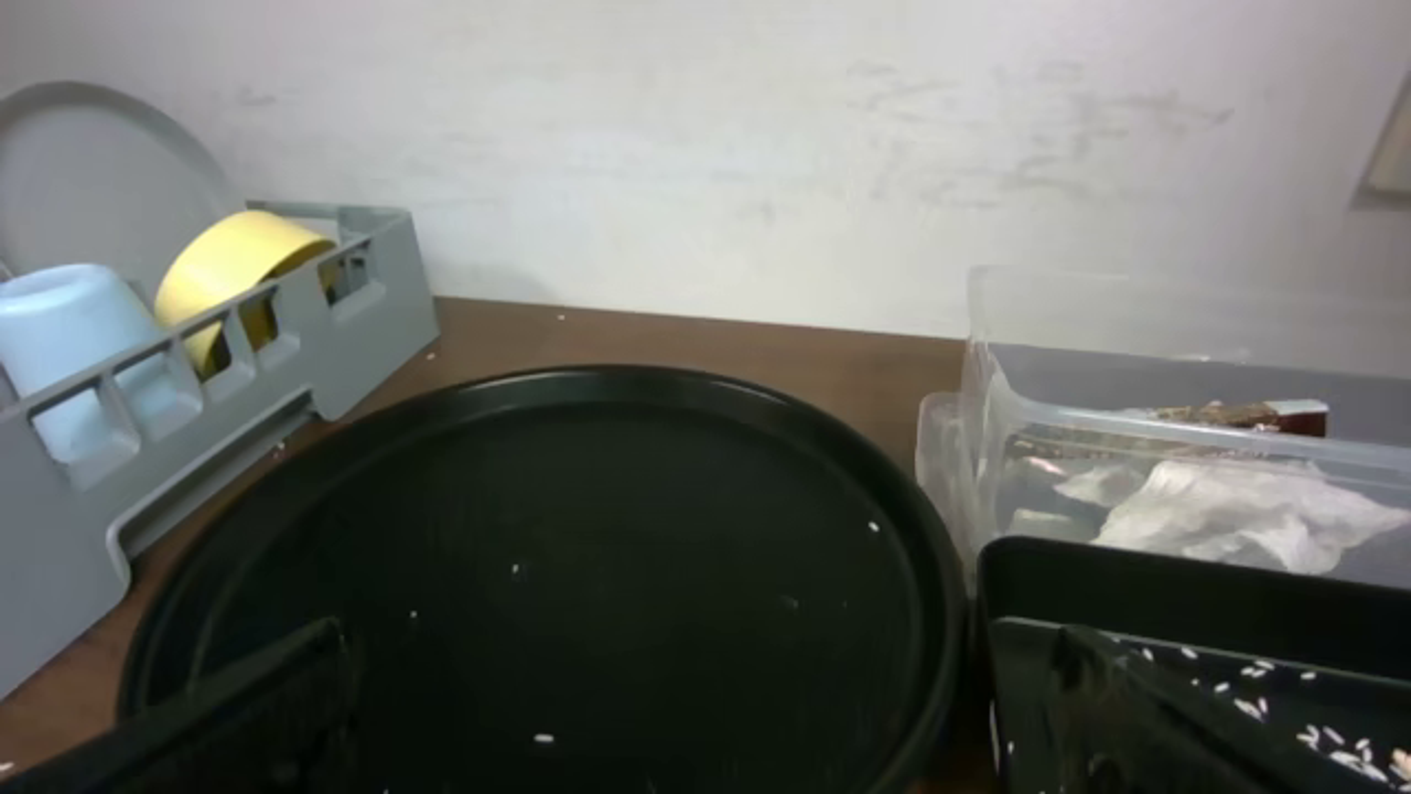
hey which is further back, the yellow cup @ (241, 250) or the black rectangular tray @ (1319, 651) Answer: yellow cup
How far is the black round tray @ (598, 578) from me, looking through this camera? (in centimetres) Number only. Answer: 34.7
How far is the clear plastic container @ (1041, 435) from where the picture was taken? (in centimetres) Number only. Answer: 29.0
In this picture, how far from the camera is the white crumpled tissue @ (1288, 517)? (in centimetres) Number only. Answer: 29.8
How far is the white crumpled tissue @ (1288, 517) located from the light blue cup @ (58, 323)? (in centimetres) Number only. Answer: 56.5
